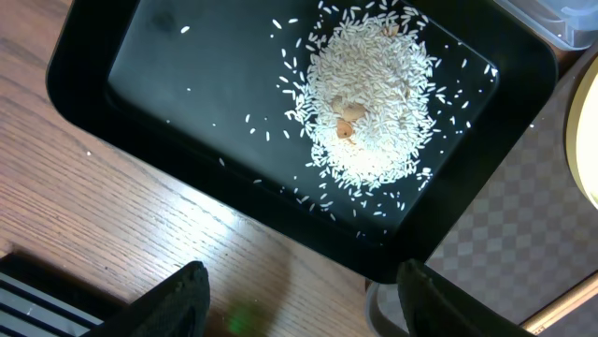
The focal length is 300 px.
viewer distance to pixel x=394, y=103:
21.6 cm
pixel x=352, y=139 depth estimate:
22.1 cm
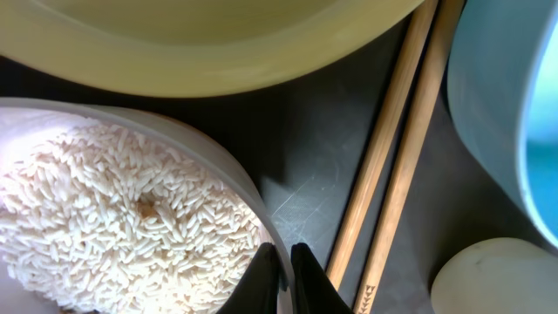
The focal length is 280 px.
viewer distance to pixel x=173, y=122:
9.5 cm
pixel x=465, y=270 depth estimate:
12.5 cm
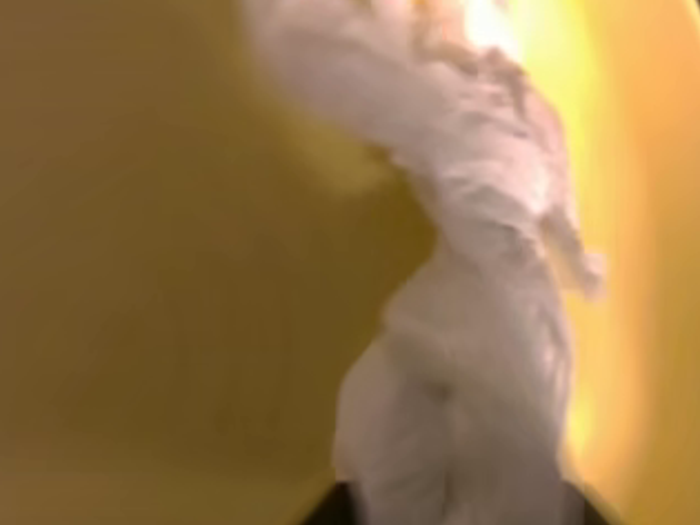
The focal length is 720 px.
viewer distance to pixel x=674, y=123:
9.5 cm
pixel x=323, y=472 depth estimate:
10.7 cm
